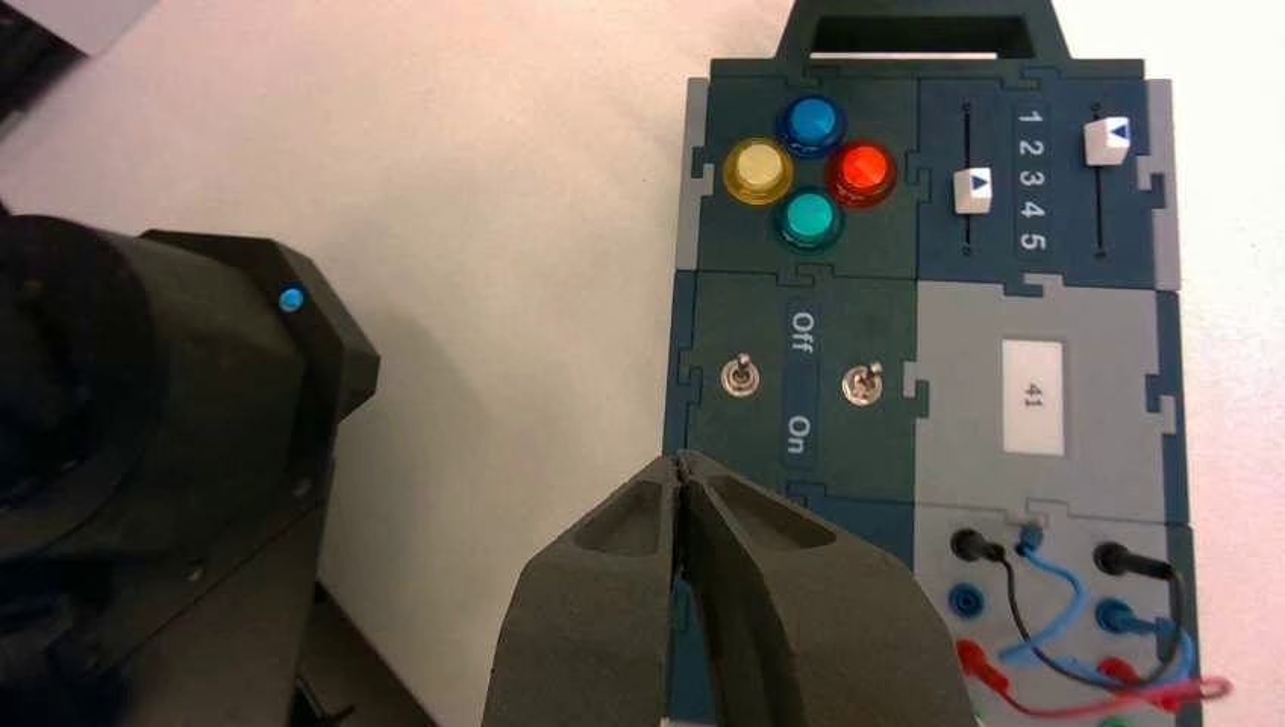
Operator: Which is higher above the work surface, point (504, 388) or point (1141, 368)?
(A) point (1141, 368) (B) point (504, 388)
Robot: (A)
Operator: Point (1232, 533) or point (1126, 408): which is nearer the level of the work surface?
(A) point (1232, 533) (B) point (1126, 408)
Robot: (A)
